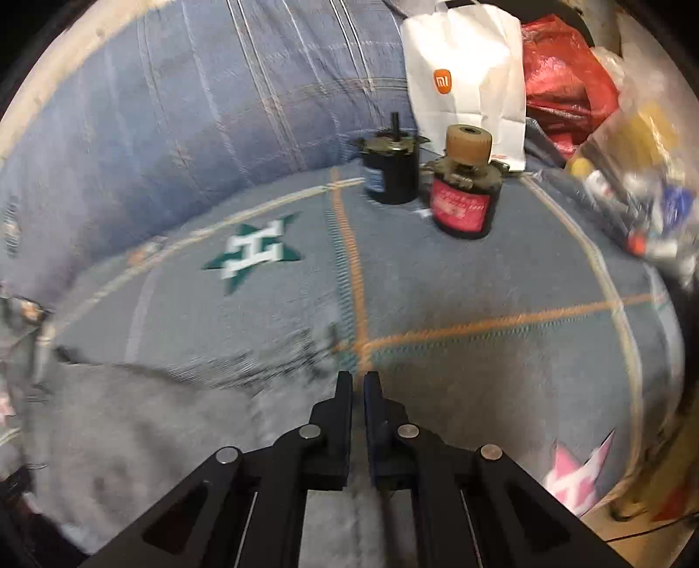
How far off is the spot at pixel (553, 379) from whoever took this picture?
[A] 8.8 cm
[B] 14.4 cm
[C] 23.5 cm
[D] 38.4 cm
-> B
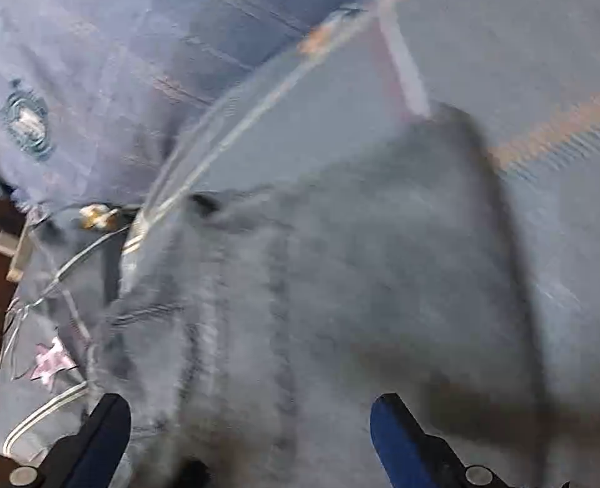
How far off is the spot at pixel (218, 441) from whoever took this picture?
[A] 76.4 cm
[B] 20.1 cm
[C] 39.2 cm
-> B
